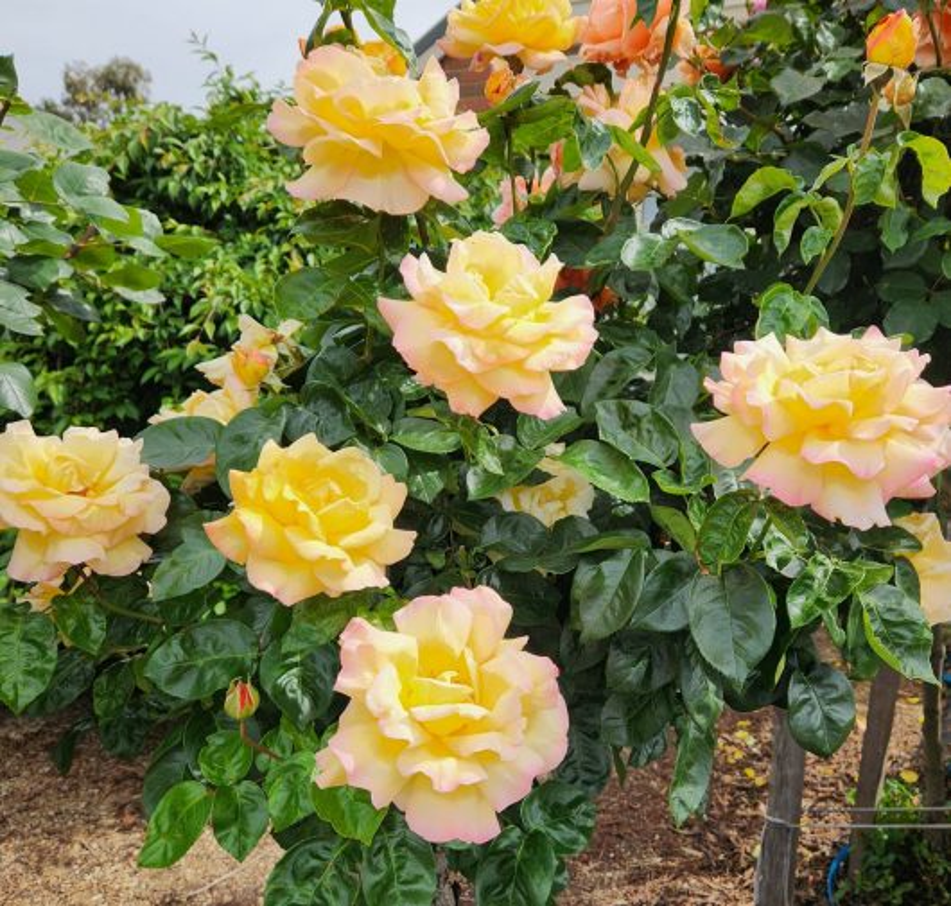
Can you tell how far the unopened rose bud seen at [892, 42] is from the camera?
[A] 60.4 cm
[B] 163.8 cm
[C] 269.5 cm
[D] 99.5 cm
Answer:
D
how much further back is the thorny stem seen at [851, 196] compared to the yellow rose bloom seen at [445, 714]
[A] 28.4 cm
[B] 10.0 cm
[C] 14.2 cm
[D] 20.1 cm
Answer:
D
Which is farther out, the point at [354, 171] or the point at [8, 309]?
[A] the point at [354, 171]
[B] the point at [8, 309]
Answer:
B
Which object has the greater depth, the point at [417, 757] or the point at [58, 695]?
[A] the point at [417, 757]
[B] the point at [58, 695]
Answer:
B
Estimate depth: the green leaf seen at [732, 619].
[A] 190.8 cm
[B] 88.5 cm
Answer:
B
